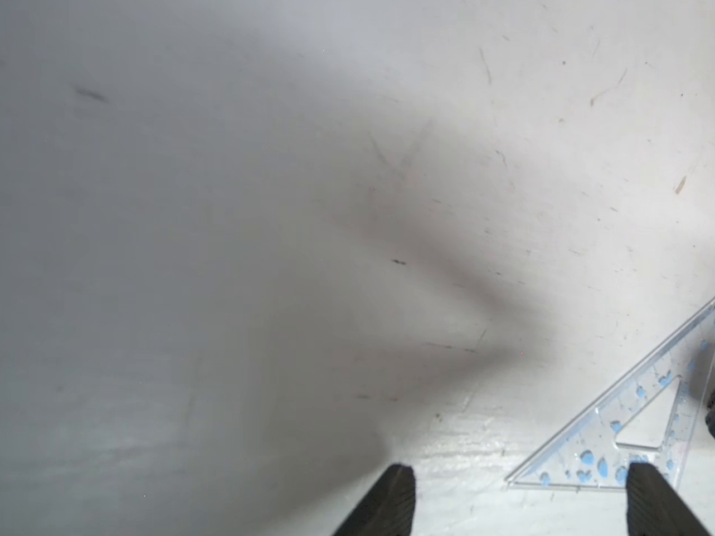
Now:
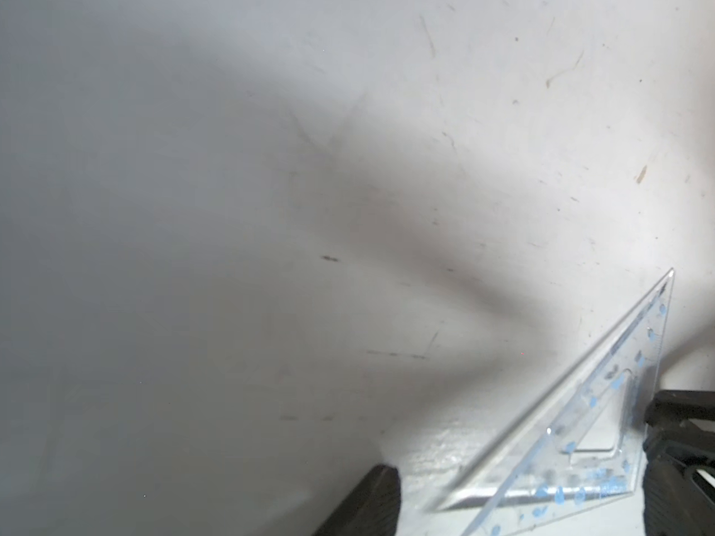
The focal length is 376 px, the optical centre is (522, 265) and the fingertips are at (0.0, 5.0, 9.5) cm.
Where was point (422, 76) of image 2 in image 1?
[479, 101]
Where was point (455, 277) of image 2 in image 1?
[502, 280]
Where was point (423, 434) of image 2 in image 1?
[470, 419]
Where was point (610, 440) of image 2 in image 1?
[658, 439]
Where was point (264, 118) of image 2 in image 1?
[349, 143]
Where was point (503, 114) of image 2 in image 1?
[550, 132]
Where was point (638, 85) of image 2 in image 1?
[680, 99]
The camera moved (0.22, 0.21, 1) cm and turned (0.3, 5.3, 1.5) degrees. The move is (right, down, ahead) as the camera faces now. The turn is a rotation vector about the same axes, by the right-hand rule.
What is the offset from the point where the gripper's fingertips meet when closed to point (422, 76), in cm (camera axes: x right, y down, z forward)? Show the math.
Same point in image 1: (479, 101)
Lens distortion: small
With the camera's turn undone = (479, 101) rotated by (-0.3, -5.3, -1.5) degrees = (439, 102)
Shift in y = 102 - 76 = 26 px
Pixels from centre = 102 - 265 = -163 px
Depth = (focal length * move down - pixels from centre * move ahead) / shift = (376 * 0.21 - (-163) * 1) / 26 = (78.96 - (-163)) / 26 = 241.96 / 26 = 9.3 cm
Right of the camera: about -2.5 cm
Down from the camera: about -4.4 cm
Offset = (right, down, depth) - fingertips = (-2.5, -4.4, 9.3) - (0.0, 5.0, 9.5) = (-2.5, -9.4, -0.2) cm
Between the fingers? no
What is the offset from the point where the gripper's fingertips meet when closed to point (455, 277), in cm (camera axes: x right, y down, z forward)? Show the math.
Same point in image 1: (502, 280)
Lens distortion: small, but non-square pixels can throw off triangulation
Estimated depth: about 10.2 cm
Right of the camera = (x - centre x) * depth / focal length = (455 - 522) * 10.2 / 376 = -1.8 cm
Down from the camera = (y - centre y) * depth / focal length = (277 - 265) * 10.2 / 376 = 0.3 cm
Offset = (right, down, depth) - fingertips = (-1.8, 0.3, 10.2) - (0.0, 5.0, 9.5) = (-1.8, -4.7, 0.7) cm
Between the fingers? no
